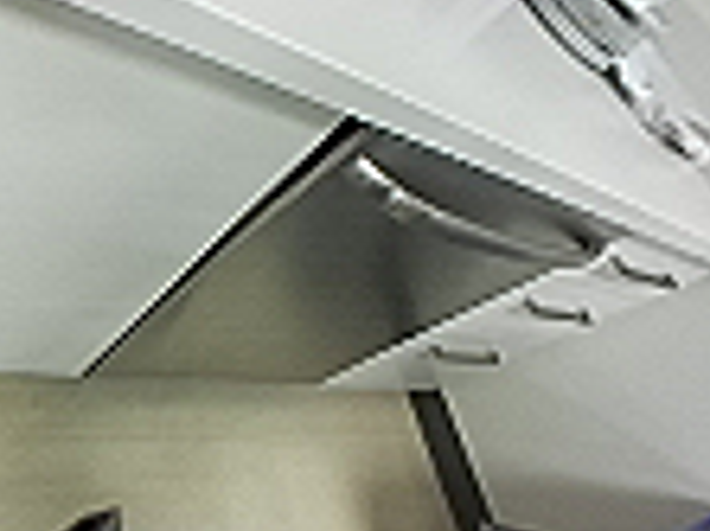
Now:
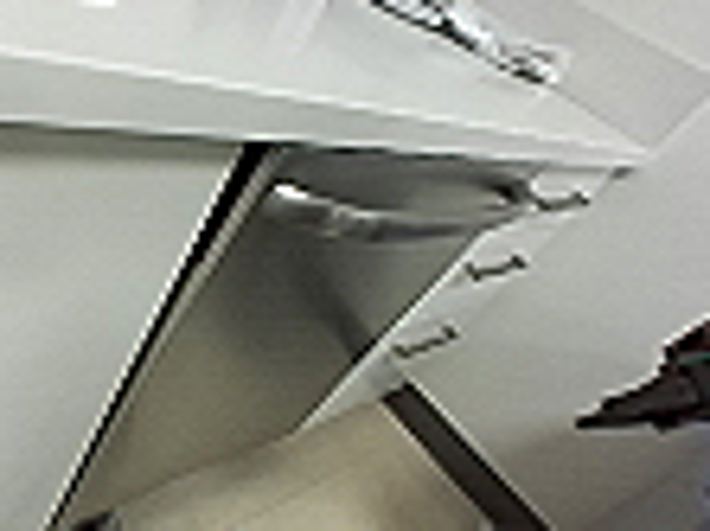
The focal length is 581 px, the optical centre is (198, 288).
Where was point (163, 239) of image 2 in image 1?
[254, 165]
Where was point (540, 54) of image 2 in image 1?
[700, 130]
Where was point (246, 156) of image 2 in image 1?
[342, 126]
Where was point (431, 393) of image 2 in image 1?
[456, 408]
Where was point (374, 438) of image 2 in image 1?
[385, 422]
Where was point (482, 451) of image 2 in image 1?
[479, 472]
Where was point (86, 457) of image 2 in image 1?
[138, 321]
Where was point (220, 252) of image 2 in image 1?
[296, 194]
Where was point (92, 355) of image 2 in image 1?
[172, 238]
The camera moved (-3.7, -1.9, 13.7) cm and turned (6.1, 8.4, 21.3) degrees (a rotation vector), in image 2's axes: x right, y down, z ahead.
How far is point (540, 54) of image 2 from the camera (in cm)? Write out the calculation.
Same point in image 1: (700, 130)
Lens distortion: small
Without the rotation = (700, 130) rotated by (-6.1, -8.4, -21.3) degrees = (489, 71)
Shift in x = 489 − 540 = -51 px
Pixels from centre = 489 − 198 = 291 px
Depth = (focal length × move right − pixels from centre × move ahead) ÷ shift = (581 × (-3.7) − 291 × 13.7) ÷ (-51) = (-2149.7 − 3986.7) ÷ (-51) = -6136.4 ÷ (-51) = 120.3 cm
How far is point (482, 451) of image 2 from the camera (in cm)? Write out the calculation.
Same point in image 1: (479, 472)
Lens distortion: small
Without the rotation = (479, 472) rotated by (-6.1, -8.4, -21.3) degrees = (444, 429)
Shift in x = 444 − 482 = -38 px
Pixels from centre = 444 − 198 = 246 px
Depth = (focal length × move right − pixels from centre × move ahead) ÷ shift = (581 × (-3.7) − 246 × 13.7) ÷ (-38) = (-2149.7 − 3370.2) ÷ (-38) = -5519.9 ÷ (-38) = 145.3 cm
